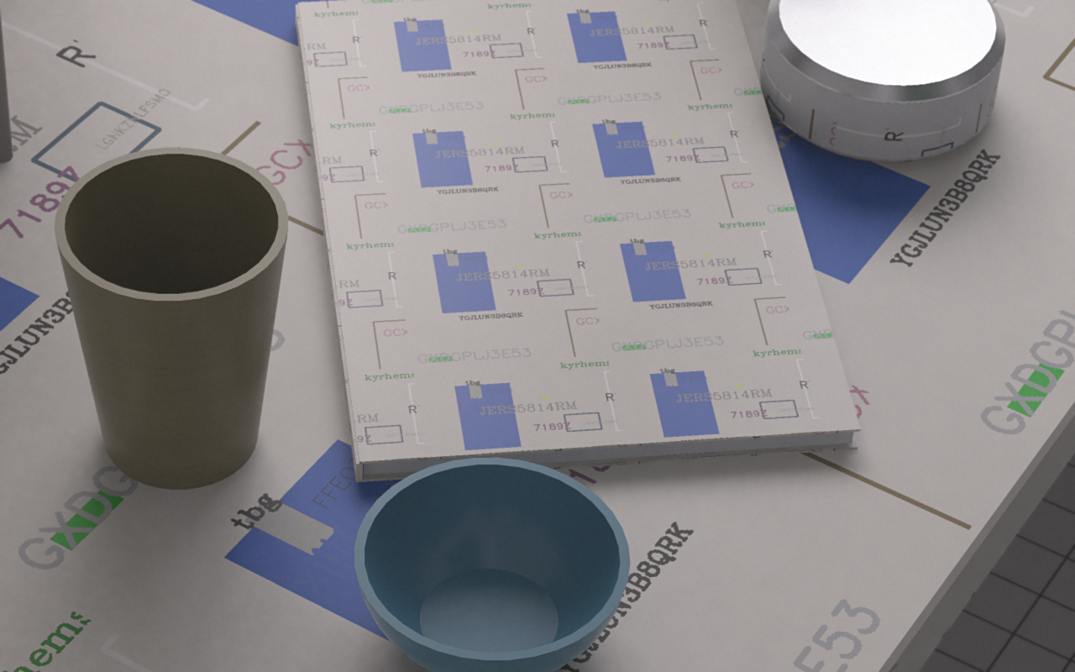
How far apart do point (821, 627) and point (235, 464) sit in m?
0.190

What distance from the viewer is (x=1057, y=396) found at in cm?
106.7

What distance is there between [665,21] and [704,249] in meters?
0.125

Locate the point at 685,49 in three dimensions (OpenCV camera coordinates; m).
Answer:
(0.054, -0.104, 1.177)

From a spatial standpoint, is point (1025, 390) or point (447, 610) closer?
point (447, 610)

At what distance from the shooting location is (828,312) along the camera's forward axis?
1.091 m

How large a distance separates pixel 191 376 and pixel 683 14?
0.297 m

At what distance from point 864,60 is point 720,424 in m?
0.168

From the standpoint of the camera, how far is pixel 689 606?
99.2cm

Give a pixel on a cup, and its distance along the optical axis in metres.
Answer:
(175, 347), 0.965 metres

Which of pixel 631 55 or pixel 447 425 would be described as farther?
pixel 631 55

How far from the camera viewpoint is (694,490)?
1028mm

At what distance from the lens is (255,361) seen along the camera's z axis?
99.2cm

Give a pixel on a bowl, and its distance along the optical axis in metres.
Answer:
[491, 566], 0.994 metres

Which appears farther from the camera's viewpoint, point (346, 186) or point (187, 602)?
point (346, 186)

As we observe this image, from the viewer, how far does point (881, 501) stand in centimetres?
102.8

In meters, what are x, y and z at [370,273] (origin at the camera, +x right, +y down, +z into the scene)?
(-0.055, -0.021, 1.082)

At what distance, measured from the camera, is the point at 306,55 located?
1.165 meters

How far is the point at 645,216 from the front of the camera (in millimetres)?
1109
